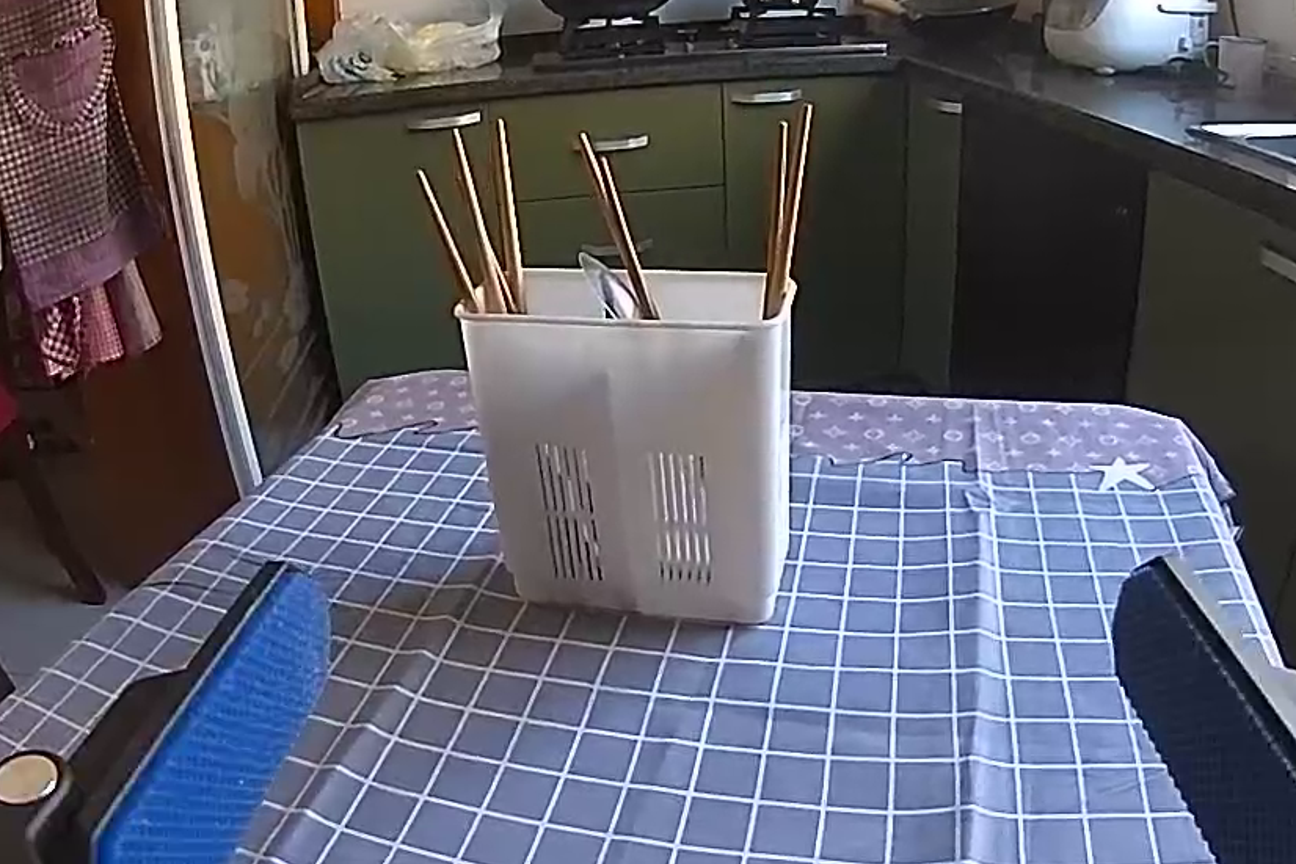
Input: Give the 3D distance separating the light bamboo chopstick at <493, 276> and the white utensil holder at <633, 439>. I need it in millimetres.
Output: A straight line from the light bamboo chopstick at <493, 276> to the white utensil holder at <633, 439> would be 105 mm long.
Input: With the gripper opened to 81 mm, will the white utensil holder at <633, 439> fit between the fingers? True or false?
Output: False.
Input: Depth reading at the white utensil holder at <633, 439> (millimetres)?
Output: From where the picture was taken, the white utensil holder at <633, 439> is about 415 mm away.
